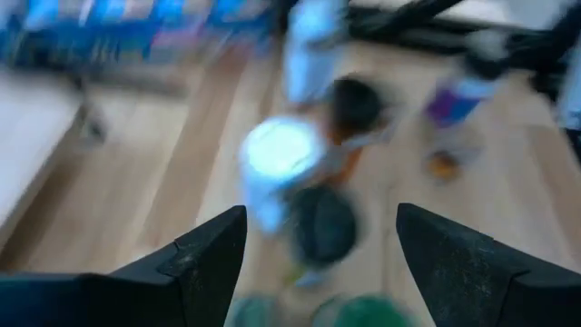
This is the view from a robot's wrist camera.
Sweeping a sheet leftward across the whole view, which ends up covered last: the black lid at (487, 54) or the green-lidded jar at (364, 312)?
the green-lidded jar
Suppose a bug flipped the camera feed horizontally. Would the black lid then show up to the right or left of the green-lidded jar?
left
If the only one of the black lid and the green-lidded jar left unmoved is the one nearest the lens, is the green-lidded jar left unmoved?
yes
